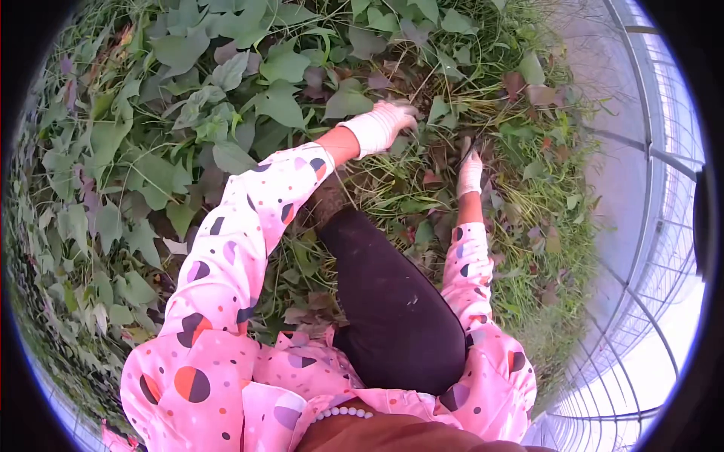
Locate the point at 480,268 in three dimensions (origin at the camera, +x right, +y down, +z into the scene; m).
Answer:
(0.238, 0.086, 0.397)

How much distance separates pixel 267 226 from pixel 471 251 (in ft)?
1.20

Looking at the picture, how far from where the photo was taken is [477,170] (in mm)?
460

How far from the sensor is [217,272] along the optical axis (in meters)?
0.20

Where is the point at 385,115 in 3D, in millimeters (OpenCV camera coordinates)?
(46, -177, 348)

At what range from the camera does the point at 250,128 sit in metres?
0.29

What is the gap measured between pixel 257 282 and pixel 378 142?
0.28 metres

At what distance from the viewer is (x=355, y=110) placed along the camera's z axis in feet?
1.16

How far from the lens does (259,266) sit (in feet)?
0.84

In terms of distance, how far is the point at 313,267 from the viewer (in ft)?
1.57

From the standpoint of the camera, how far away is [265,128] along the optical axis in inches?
13.34

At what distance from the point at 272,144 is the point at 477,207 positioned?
0.43 m

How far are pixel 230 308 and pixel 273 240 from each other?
127 mm

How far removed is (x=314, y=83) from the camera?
1.103 ft

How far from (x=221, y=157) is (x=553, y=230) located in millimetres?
784

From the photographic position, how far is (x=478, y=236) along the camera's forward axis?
0.42 meters

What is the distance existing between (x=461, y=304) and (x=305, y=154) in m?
0.31

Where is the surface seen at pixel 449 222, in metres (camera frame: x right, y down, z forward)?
(0.214, -0.002, 0.509)
